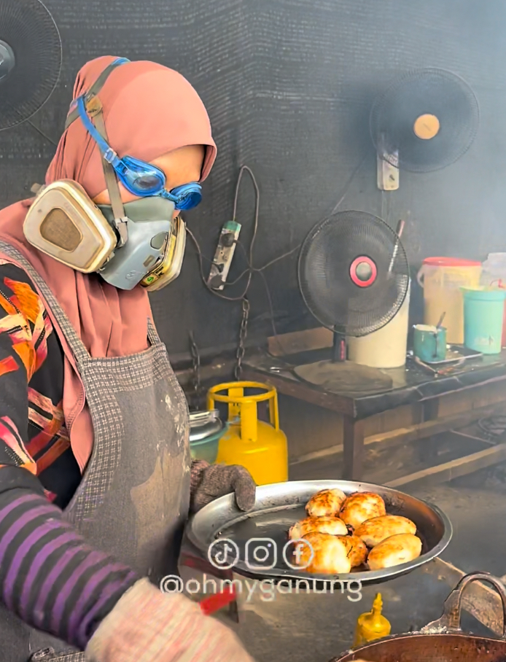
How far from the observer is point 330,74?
4508 millimetres

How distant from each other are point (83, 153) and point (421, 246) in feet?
13.4

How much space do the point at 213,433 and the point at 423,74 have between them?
8.52 ft

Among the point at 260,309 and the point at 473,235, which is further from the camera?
the point at 473,235

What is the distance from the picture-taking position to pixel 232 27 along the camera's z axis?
13.2 feet

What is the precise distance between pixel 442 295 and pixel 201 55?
7.34 feet

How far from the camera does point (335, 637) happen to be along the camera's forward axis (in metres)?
3.01

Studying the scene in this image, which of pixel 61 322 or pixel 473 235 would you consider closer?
pixel 61 322

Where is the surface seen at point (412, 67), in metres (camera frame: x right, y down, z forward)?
(1.14, -1.88, 4.95)

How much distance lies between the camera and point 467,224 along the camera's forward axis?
5.63 m

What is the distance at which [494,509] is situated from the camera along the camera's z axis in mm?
4821

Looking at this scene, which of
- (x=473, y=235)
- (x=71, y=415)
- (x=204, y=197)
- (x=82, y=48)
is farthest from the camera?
(x=473, y=235)

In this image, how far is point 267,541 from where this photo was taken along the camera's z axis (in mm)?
1966

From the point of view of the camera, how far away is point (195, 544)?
1763mm

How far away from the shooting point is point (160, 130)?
1.58 meters

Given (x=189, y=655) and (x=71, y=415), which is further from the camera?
(x=71, y=415)

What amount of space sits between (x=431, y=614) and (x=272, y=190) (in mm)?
2709

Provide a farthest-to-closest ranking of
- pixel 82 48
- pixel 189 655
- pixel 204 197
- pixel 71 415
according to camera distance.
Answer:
pixel 204 197 > pixel 82 48 > pixel 71 415 > pixel 189 655

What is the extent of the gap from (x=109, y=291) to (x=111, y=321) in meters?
0.09

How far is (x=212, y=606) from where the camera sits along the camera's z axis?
3070 millimetres

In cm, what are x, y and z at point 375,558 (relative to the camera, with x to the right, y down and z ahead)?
(34, 63, 188)

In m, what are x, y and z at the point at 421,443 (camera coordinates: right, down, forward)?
(1.41, 0.95, 5.70)

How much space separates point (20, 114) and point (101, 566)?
238 cm
